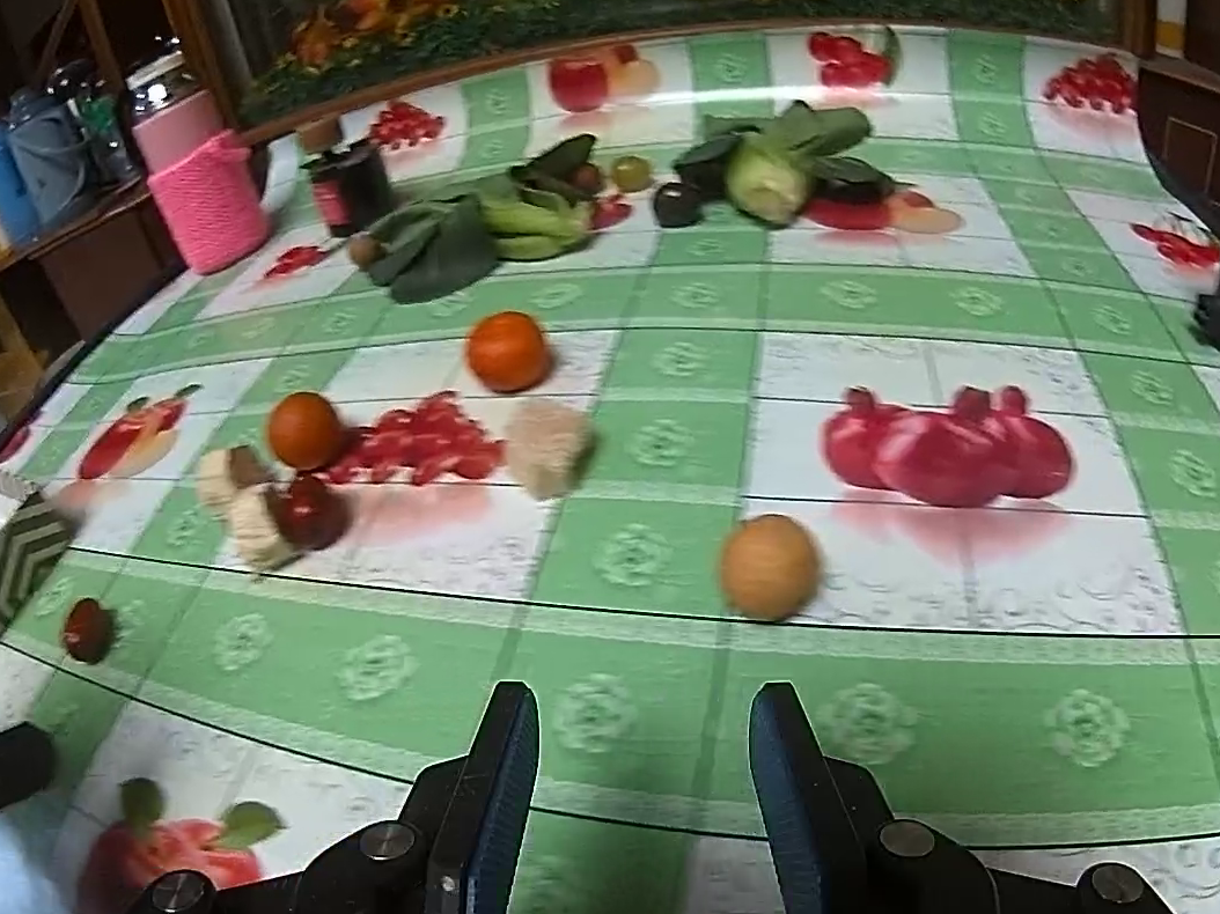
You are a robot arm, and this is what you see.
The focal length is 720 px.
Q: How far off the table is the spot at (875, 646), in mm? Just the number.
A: 0
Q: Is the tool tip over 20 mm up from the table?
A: yes
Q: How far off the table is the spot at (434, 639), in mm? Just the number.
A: 0
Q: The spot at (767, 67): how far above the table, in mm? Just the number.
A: 51
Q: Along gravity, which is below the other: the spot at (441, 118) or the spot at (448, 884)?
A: spot at (441, 118)
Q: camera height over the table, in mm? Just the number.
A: 157
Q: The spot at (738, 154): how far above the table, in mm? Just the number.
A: 34
